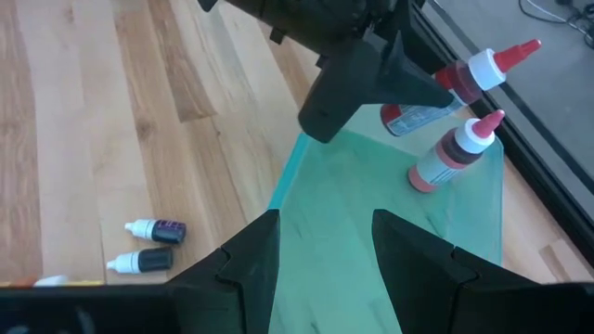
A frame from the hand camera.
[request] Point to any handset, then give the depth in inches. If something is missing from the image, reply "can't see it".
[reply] can't see it
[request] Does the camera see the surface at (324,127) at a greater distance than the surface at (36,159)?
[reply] No
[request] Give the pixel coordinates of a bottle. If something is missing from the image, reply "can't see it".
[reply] (422,110)
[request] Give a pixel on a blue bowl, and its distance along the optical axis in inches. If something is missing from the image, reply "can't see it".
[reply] can't see it
